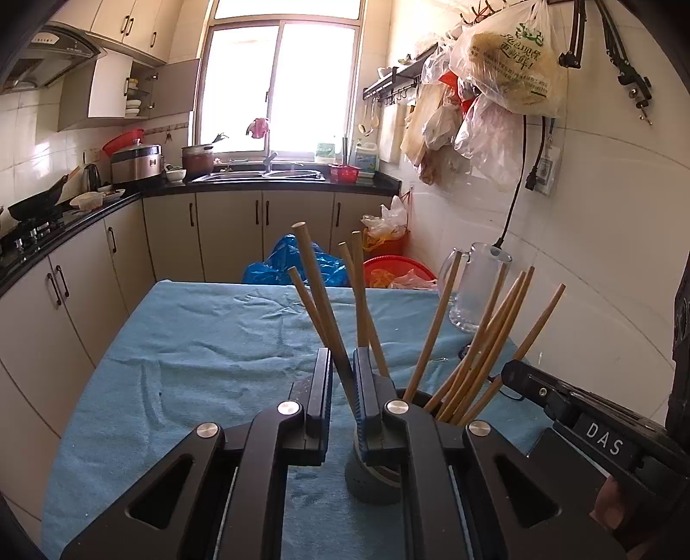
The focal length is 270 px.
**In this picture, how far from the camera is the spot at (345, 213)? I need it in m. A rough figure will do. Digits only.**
1.4

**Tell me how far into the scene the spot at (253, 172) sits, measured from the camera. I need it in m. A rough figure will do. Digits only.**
1.6

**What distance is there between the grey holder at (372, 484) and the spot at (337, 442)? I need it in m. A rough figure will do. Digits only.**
0.1

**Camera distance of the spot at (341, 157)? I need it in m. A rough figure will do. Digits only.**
1.7

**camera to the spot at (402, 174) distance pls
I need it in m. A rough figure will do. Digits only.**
1.3

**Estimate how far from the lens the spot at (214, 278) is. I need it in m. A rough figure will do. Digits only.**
1.4

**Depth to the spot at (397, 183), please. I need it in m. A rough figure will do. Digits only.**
1.3

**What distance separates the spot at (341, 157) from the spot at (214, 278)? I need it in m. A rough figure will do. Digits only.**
1.2

